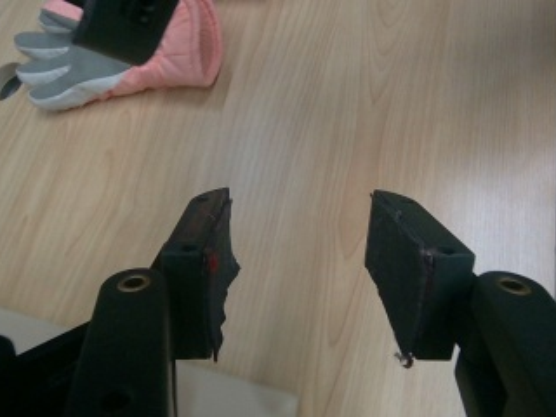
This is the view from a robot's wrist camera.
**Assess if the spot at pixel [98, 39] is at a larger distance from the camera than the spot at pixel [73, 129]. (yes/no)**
No.

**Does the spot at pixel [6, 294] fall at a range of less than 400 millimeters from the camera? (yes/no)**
Yes.

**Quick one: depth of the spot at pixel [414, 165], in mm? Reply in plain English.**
Looking through the camera, the spot at pixel [414, 165] is about 278 millimeters away.

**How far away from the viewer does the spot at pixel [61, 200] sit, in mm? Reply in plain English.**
The depth of the spot at pixel [61, 200] is 329 millimeters.

